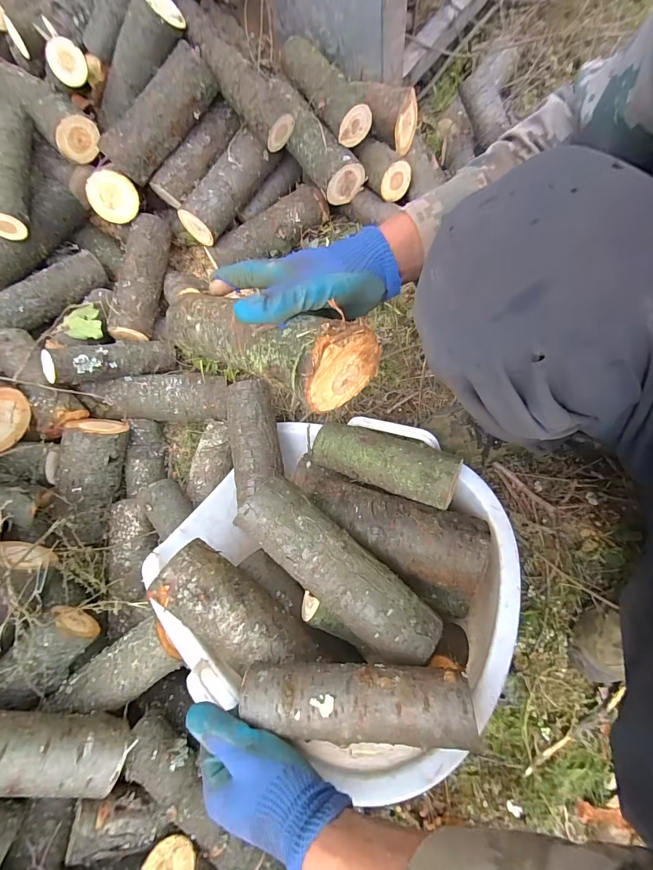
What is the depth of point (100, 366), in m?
0.566
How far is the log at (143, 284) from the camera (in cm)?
63.0
